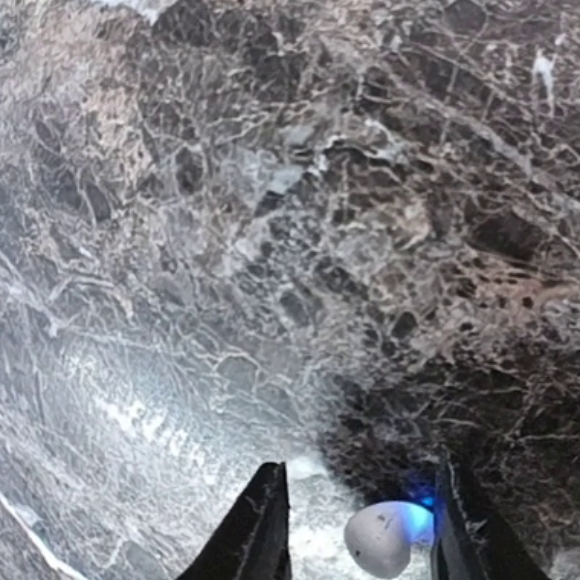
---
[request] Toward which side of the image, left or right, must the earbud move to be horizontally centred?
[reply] left
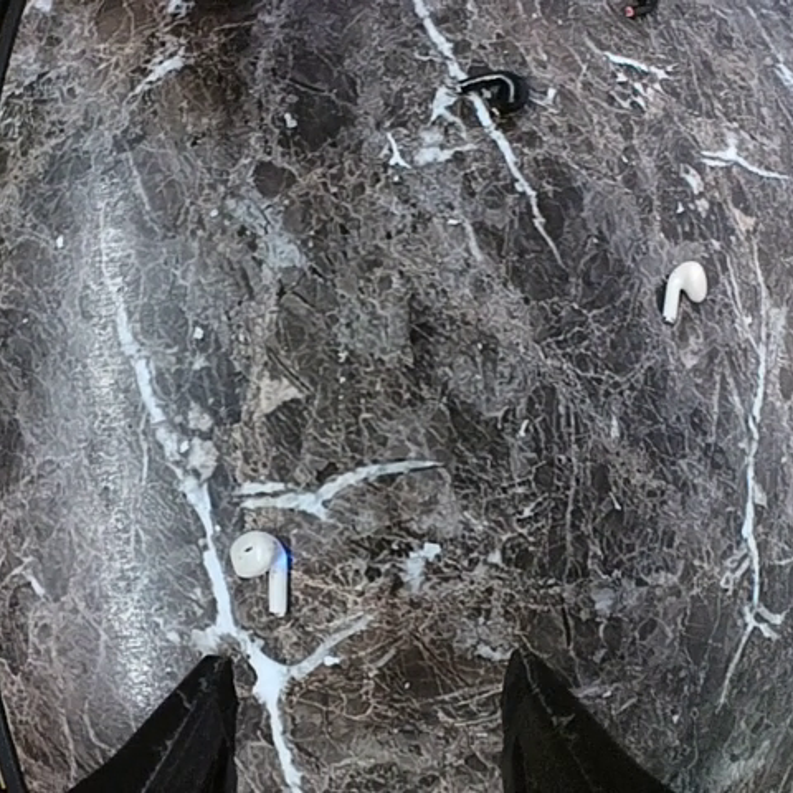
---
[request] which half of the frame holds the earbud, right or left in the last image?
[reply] left
